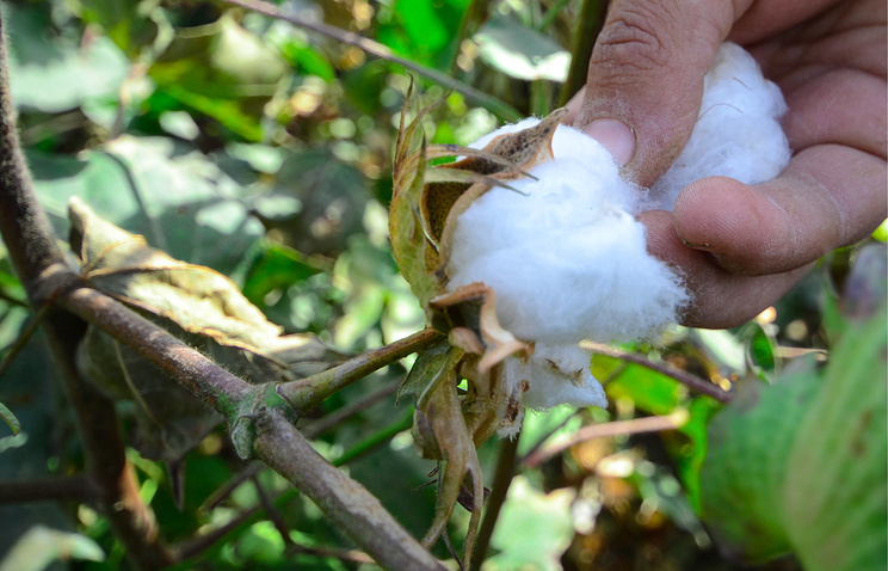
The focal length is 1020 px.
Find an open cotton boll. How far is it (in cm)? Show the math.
Position in the image: (600, 238)
Opposite edges: (504, 363), (765, 80)
Apparent size = √((765 - 504)² + (363 - 80)²) = 385 px
Actual size ≈ 7.5 cm
Distance = focal length · actual size / apparent size = 1020 · 7.5 / 385 = 19.9 cm
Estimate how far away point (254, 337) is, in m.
0.22
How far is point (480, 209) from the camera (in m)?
0.19
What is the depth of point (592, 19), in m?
0.28
